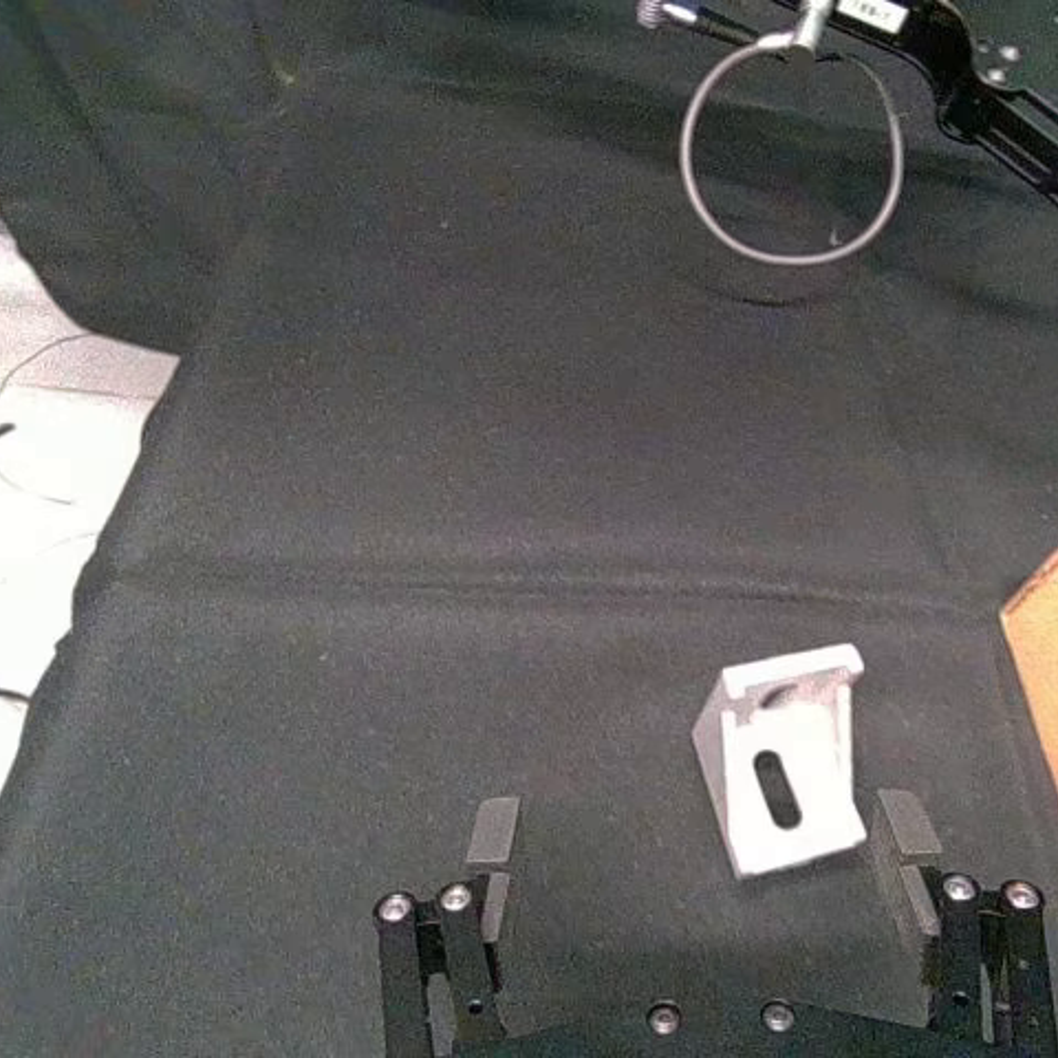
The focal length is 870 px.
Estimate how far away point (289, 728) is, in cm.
22.0
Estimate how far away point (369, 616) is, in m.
0.24
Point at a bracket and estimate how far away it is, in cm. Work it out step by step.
Pixel: (787, 761)
Endpoints: (705, 779), (852, 749)
Span in pixels = √((852 − 705)² + (779 − 749)²) = 150 px
Real span ≈ 3.9 cm
Depth = focal length × real span / span in pixels = 870 × 3.9 / 150 = 22.6 cm
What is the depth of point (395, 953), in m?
0.13
